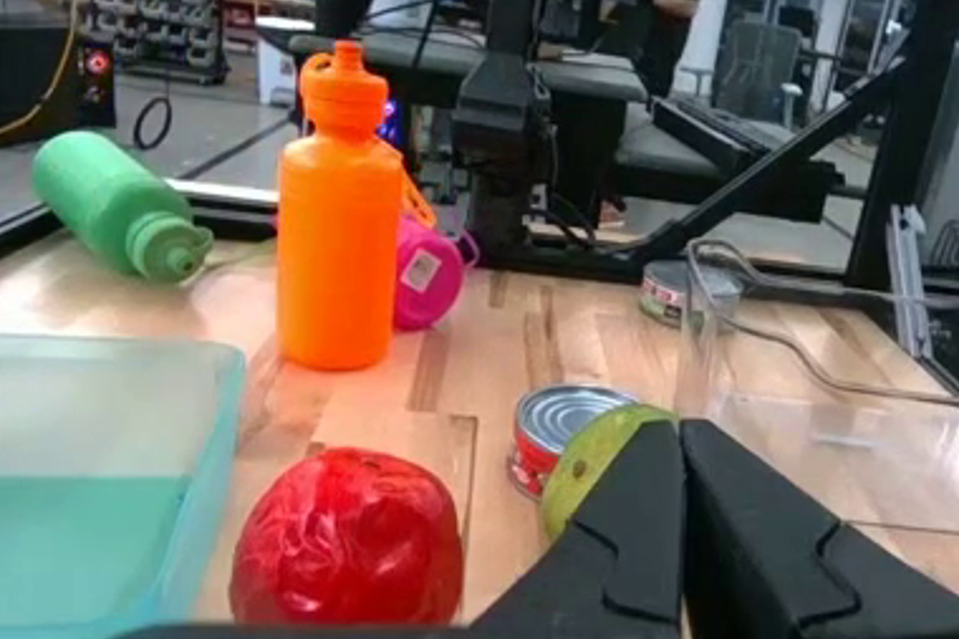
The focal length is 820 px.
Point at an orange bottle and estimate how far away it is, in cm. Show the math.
Pixel: (341, 178)
Edge pixels: (281, 203), (402, 208)
Apparent size = sqrt((402 - 281)**2 + (208 - 203)**2) = 121 px
Actual size ~ 7.0 cm
Depth = focal length * actual size / apparent size = 820 * 7.0 / 121 = 47.4 cm
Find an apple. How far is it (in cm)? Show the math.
Pixel: (349, 551)
Edge pixels: (241, 535), (458, 535)
Apparent size = 458 - 241 = 217 px
Actual size ~ 7.4 cm
Depth = focal length * actual size / apparent size = 820 * 7.4 / 217 = 28.0 cm
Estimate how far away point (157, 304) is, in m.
0.57
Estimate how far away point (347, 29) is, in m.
0.45
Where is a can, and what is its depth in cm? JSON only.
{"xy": [561, 410], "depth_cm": 44.3}
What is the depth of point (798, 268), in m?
0.86
